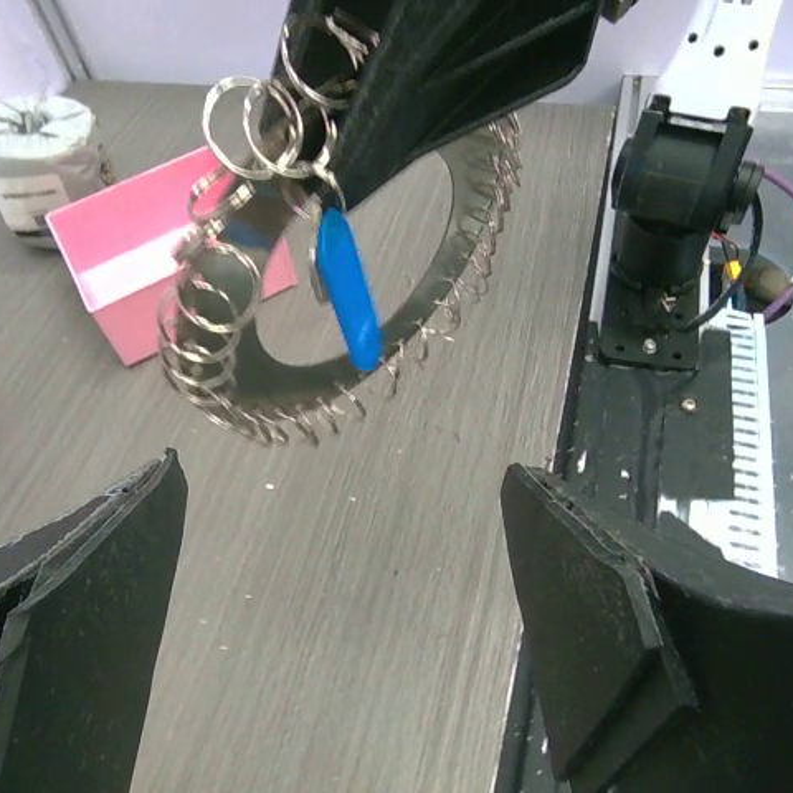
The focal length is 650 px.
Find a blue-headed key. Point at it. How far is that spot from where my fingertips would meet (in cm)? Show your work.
Where the fingertips would meet: pixel (348, 479), depth: about 14.9 cm
Blue-headed key: pixel (349, 296), depth: about 17.4 cm
Forward = object depth - fingertip depth = 17.4 - 14.9 = 2.5 cm
Right of the fingertips: about 0.0 cm
Down from the fingertips: about -4.6 cm
Distance = sqrt(forward^2 + right^2 + down^2) = sqrt(2.5^2 + 0.0^2 + (-4.6)^2) = 5.2 cm
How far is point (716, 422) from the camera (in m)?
0.447
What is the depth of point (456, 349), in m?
0.519
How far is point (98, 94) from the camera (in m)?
0.840
